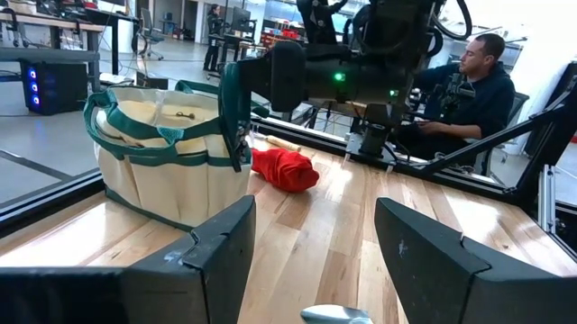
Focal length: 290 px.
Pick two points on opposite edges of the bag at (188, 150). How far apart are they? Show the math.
Real size ≈ 18.6 cm
Endpoints: (100, 168), (245, 140)
Size in the image = √((245 - 100)² + (168 - 140)²) = 148 px
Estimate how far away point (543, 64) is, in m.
3.514
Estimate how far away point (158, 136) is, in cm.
30.9
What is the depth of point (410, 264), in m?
0.081
